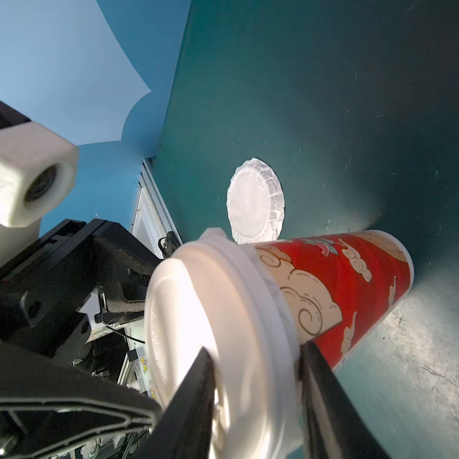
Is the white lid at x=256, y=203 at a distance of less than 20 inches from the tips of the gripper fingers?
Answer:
Yes
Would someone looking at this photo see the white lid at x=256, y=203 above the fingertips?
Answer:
Yes
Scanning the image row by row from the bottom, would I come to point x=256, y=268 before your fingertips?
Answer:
No
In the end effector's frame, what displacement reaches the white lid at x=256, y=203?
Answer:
0.1 inches to the right, 1.8 inches down and 9.5 inches forward
